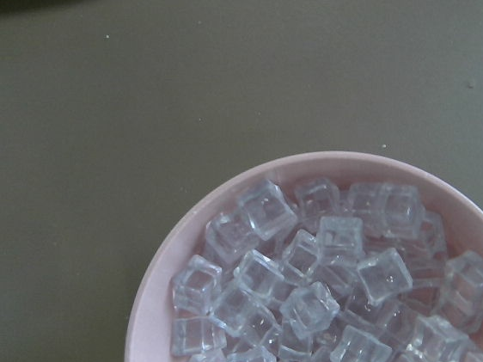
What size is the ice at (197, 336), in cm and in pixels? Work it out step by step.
Actual size ≈ 3.0 cm
Endpoints: (172, 336), (224, 336)
Size in the image = 224 − 172 = 52 px
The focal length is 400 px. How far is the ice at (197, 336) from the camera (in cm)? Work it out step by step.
Distance = focal length × actual size ÷ size in the image = 400 × 3.0 ÷ 52 = 23.1 cm
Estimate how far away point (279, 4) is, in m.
0.303
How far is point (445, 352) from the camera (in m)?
0.212
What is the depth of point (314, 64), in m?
0.299
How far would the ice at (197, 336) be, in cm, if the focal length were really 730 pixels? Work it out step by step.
Distance = focal length × actual size ÷ size in the image = 730 × 3.0 ÷ 52 = 42.1 cm
